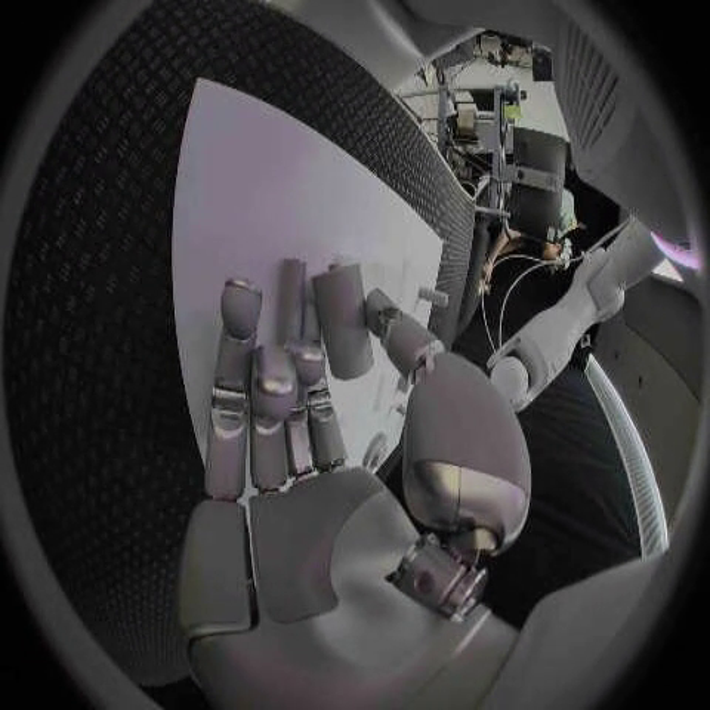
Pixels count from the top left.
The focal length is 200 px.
nearer the camera? the surface at x=414, y=296 or the surface at x=380, y=142
A: the surface at x=380, y=142
B: the surface at x=414, y=296
A: the surface at x=380, y=142
From the camera, how far is the surface at x=521, y=377?
A: 6.3 cm
B: 28.6 cm
C: 13.5 cm
D: 60.7 cm
B: 28.6 cm
How far is the surface at x=348, y=139 from where the picture was taken?
A: 122.1 cm
B: 12.3 cm
C: 26.4 cm
D: 56.8 cm
B: 12.3 cm
